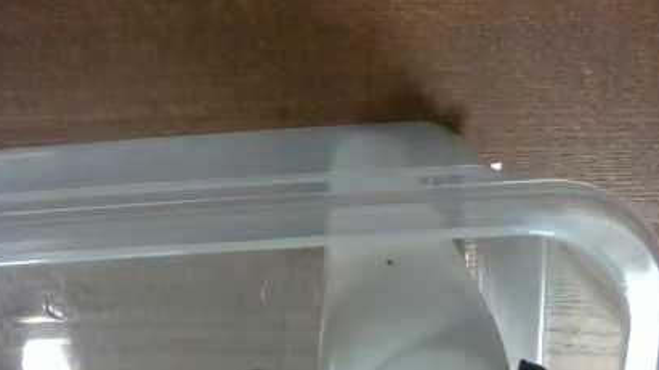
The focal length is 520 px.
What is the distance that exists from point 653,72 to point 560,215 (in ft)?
0.352

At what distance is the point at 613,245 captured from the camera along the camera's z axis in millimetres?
80

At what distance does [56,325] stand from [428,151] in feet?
0.497

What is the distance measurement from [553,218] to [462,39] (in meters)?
0.091

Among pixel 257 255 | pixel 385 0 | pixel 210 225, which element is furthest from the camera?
pixel 257 255

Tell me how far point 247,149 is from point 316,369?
3.56 inches

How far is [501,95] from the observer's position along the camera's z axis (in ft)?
0.534

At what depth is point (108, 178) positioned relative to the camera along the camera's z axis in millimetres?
171

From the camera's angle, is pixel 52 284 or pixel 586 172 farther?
pixel 52 284

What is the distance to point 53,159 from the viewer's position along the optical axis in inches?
6.92

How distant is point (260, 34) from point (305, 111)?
0.087 ft

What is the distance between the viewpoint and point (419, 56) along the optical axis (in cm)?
16.1

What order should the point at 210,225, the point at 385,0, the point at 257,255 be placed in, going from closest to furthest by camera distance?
the point at 210,225, the point at 385,0, the point at 257,255

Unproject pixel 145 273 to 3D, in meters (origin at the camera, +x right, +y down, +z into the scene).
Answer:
(-0.065, 0.032, 0.190)

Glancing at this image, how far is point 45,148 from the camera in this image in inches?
6.94

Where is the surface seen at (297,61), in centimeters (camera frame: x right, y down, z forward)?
(-0.9, -3.8, 16.3)

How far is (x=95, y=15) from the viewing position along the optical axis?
0.163 meters

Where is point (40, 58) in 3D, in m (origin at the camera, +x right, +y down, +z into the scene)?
(-0.088, -0.039, 0.168)

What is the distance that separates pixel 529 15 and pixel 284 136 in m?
0.084

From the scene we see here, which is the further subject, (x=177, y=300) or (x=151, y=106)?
(x=177, y=300)

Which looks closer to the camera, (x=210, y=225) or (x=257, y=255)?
(x=210, y=225)

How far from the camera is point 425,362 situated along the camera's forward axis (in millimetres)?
78

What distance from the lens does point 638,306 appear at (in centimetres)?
8.0
